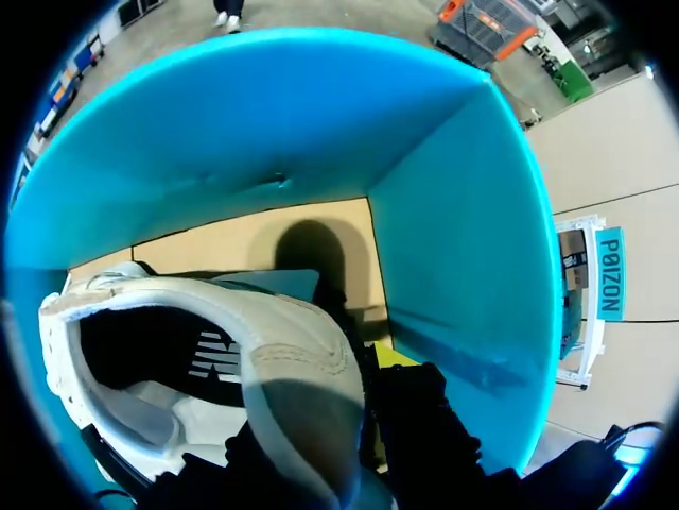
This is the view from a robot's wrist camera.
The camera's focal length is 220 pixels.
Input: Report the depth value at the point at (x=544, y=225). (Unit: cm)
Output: Roughly 4.8 centimeters from the viewpoint.
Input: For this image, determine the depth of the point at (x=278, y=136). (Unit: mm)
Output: Its depth is about 72 millimeters.
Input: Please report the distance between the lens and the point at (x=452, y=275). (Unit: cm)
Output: Its depth is about 9.7 centimeters.
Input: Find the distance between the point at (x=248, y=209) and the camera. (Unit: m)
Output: It's roughly 0.141 meters from the lens.
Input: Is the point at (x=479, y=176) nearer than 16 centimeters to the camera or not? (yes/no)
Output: Yes.
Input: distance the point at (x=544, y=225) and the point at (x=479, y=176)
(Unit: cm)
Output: Approximately 3.1 centimeters.
